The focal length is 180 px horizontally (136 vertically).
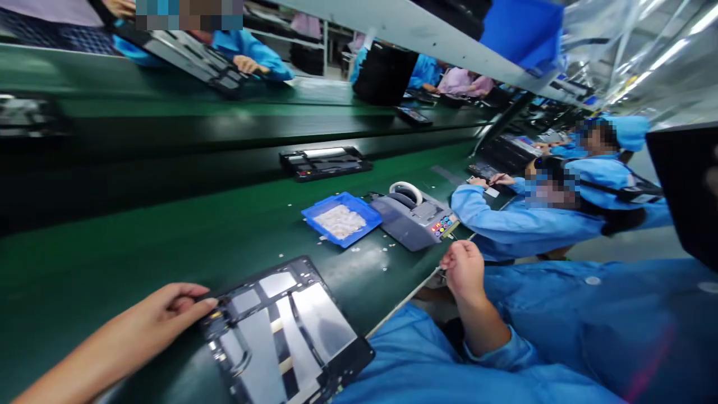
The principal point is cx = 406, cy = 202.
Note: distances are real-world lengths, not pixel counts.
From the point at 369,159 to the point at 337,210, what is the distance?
0.986ft

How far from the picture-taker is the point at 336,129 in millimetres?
1042

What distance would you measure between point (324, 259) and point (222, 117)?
2.796ft

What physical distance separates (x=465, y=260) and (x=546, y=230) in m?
0.350

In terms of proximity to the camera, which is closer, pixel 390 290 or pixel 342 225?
pixel 390 290

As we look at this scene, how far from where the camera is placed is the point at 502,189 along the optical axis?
0.858m

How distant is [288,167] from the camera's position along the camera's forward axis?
52.5cm

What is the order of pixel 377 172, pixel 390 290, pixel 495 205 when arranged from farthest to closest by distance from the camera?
1. pixel 495 205
2. pixel 377 172
3. pixel 390 290

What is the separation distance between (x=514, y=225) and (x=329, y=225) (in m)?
0.515

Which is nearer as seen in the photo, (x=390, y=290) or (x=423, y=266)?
(x=390, y=290)

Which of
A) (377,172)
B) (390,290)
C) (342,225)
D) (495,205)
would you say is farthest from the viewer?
(495,205)

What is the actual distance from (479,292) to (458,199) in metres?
0.398

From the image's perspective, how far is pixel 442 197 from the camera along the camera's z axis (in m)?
0.675

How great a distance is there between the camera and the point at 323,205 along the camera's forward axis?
419 mm

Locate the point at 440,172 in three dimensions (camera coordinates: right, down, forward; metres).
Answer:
(0.148, -0.171, 0.768)

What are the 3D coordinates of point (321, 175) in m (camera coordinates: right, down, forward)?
(-0.245, -0.104, 0.518)

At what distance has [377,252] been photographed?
42.9cm

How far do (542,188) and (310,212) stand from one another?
689mm

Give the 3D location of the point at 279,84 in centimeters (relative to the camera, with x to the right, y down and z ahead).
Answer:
(-62.8, -77.1, 88.1)

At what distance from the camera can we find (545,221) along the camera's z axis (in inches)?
20.43

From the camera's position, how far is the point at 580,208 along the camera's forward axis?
1.779 feet

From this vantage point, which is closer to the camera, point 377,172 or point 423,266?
point 423,266

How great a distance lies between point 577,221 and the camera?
535mm
